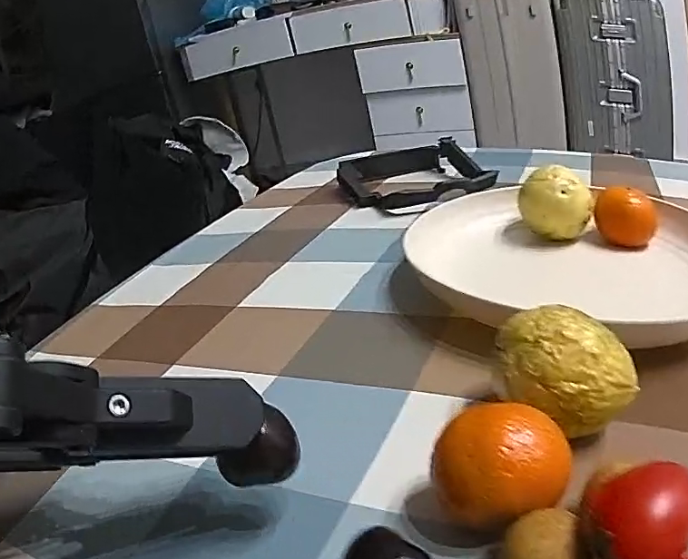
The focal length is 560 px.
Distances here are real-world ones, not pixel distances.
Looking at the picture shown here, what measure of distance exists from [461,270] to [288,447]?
204 millimetres

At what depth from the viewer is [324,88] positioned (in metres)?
2.547

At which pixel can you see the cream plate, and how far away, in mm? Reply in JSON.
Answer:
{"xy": [575, 281], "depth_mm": 303}

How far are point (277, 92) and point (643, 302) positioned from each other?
2598 millimetres

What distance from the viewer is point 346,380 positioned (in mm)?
250

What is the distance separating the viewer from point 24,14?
239.1 cm

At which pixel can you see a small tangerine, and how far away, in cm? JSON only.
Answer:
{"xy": [625, 216], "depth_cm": 32.7}

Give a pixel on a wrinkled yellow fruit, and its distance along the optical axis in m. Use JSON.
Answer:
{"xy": [566, 367], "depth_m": 0.172}

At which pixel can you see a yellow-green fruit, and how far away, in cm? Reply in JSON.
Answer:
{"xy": [553, 202], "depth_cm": 33.7}

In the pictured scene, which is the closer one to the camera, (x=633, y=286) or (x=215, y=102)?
(x=633, y=286)

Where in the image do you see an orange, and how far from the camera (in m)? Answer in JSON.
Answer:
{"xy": [503, 463], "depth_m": 0.142}

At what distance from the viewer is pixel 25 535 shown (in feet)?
0.606

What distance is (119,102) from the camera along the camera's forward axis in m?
2.315

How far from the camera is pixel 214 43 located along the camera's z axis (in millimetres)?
2176

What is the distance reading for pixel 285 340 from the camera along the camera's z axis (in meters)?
0.295

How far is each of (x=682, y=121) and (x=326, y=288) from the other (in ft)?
8.709

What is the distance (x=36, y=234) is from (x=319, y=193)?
1.325 ft

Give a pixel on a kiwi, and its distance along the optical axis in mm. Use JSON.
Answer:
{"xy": [541, 554], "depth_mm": 123}

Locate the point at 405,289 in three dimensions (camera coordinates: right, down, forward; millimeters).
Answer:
(36, 6, 328)

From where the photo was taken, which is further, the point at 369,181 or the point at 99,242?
the point at 99,242

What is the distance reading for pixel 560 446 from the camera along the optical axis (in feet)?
0.490

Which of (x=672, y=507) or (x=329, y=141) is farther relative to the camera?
(x=329, y=141)

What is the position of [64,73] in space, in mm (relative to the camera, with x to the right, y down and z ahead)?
(-1286, -1094, 2359)
